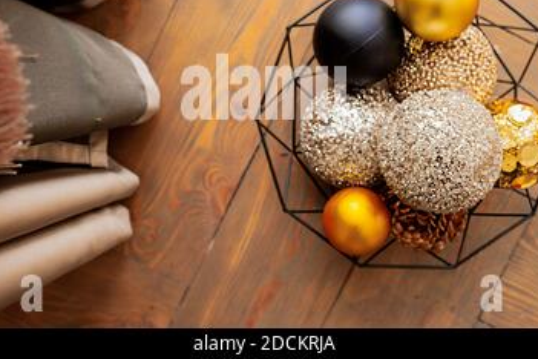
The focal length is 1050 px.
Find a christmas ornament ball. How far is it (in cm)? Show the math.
Position in the image: (440, 151)
Endpoints: (419, 92), (460, 209)
Size in the image = √((460 − 419)² + (209 − 92)²) = 124 px
Real size ≈ 10.1 cm
Depth = focal length × real size ÷ size in the image = 1050 × 10.1 ÷ 124 = 85.5 cm
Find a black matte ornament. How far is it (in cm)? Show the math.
Position in the image: (359, 39)
Endpoints: (319, 17), (400, 60)
Size in the image = √((400 − 319)² + (60 − 17)²) = 92 px
Real size ≈ 7.8 cm
Depth = focal length × real size ÷ size in the image = 1050 × 7.8 ÷ 92 = 89.0 cm
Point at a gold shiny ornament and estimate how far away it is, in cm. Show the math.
Position in the image: (448, 66)
Endpoints: (390, 75), (497, 62)
Size in the image = √((497 − 390)² + (75 − 62)²) = 108 px
Real size ≈ 9.5 cm
Depth = focal length × real size ÷ size in the image = 1050 × 9.5 ÷ 108 = 92.4 cm
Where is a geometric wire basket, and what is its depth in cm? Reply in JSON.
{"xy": [514, 82], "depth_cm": 104.9}
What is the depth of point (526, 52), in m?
1.099
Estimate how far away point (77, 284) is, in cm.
112.6
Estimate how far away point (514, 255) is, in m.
1.106
